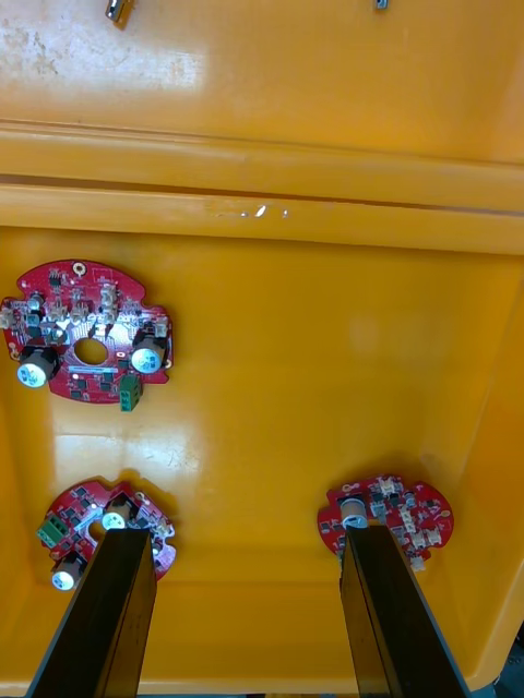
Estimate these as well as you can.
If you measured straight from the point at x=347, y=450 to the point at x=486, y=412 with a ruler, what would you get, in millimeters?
90
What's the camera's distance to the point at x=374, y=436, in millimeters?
277
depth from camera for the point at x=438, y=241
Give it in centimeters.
16.7
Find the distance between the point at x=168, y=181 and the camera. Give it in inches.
6.1
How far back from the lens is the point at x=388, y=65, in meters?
0.199
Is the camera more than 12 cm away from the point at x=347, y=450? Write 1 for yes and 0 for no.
1
